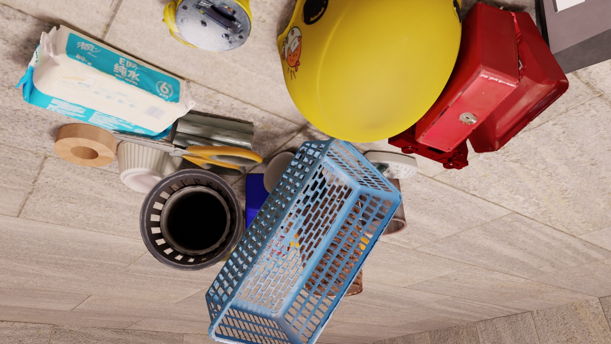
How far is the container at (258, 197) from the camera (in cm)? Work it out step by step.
Edge pixels: (247, 174), (248, 227)
Actual size across the line of sight: about 10.8 cm
Apparent size = sqrt((248 - 247)^2 + (227 - 174)^2) = 53 px
Focal length: about 440 px
Distance = focal length * actual size / apparent size = 440 * 10.8 / 53 = 89.7 cm
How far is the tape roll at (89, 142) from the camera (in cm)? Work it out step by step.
Edge pixels: (53, 145), (116, 145)
Actual size across the line of sight: about 10.7 cm
Apparent size = 116 - 53 = 63 px
Distance = focal length * actual size / apparent size = 440 * 10.7 / 63 = 74.7 cm
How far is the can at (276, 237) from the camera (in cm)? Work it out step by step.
Edge pixels: (282, 222), (282, 257)
Actual size across the line of sight: about 7.2 cm
Apparent size = 257 - 222 = 35 px
Distance = focal length * actual size / apparent size = 440 * 7.2 / 35 = 90.5 cm
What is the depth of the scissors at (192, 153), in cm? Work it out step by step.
Edge pixels: (115, 137), (262, 158)
Actual size across the line of sight: about 22.7 cm
Apparent size = sqrt((262 - 115)^2 + (158 - 137)^2) = 148 px
Distance = focal length * actual size / apparent size = 440 * 22.7 / 148 = 67.5 cm
